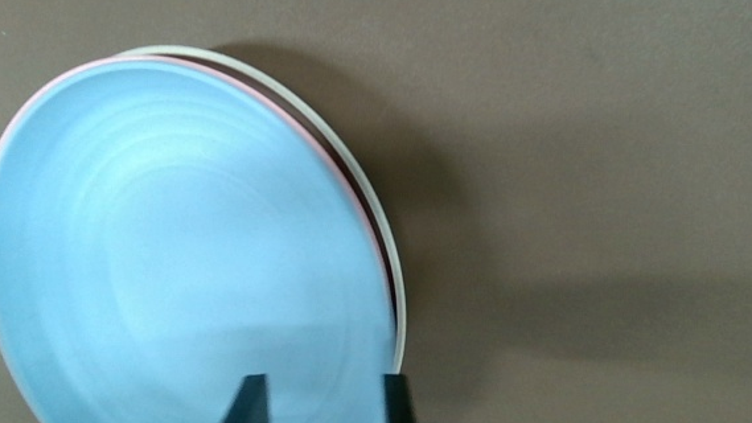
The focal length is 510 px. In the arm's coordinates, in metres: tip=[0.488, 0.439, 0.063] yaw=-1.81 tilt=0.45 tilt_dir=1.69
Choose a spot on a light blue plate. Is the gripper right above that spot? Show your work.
Light blue plate: pixel (179, 247)
Where the gripper would land: (367, 348)
Error right in the image ≈ -0.093 m
Error up in the image ≈ 0.028 m
Image right, in the arm's axes = (cos(yaw), sin(yaw)) = (cos(-1.81), sin(-1.81)) = (-0.237, -0.972)
Image up, in the arm's axes = (-sin(yaw), cos(yaw)) = (0.972, -0.237)
Move = error right * image right + error up * image up = -0.093 * (-0.237, -0.972) + 0.028 * (0.972, -0.237) = (0.049, 0.084) m
New position = tip + move = (0.488, 0.439) + (0.049, 0.084) = (0.537, 0.523) m
Distance to move = sqrt(0.049^2 + 0.084^2) = 0.097 m
Lined up (within 0.02 m)? 0.097 >= 0.02, so no
